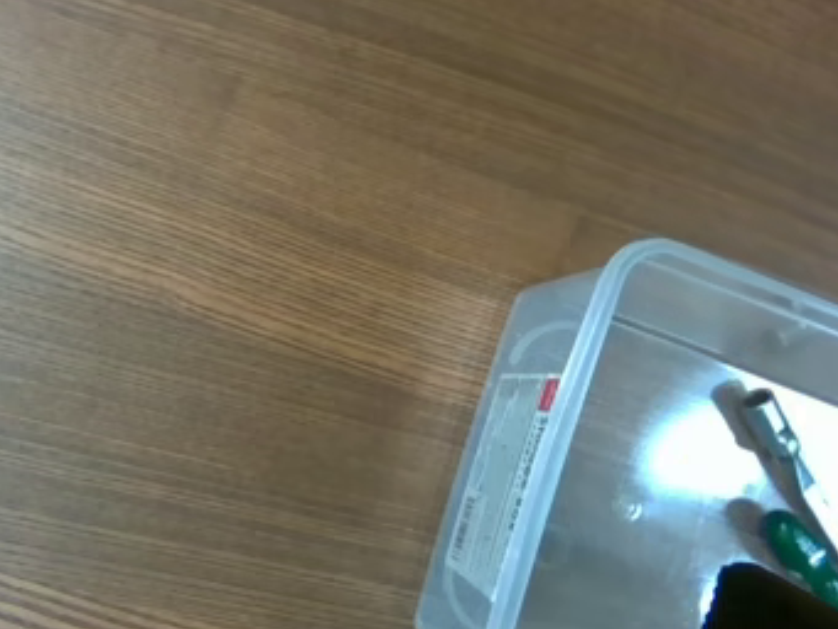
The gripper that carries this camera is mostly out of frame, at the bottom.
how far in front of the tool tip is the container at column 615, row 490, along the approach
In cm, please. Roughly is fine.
approx. 23 cm
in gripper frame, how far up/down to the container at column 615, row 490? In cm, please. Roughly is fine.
down by 16 cm
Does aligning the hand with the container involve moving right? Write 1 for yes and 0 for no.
1
